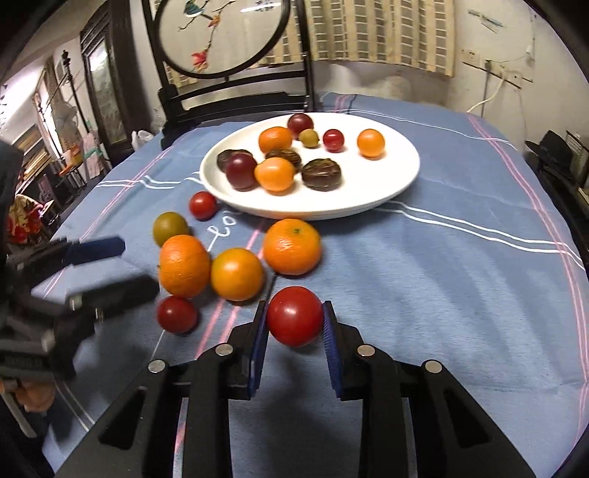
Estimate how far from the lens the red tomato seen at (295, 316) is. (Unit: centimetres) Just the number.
10.2
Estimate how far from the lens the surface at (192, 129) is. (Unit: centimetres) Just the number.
46.6
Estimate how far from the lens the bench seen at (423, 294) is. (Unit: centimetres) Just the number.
14.5
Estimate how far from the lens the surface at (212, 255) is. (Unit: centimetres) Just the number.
19.3
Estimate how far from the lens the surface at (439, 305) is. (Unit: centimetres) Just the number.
13.7
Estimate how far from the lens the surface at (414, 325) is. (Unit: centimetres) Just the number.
13.1
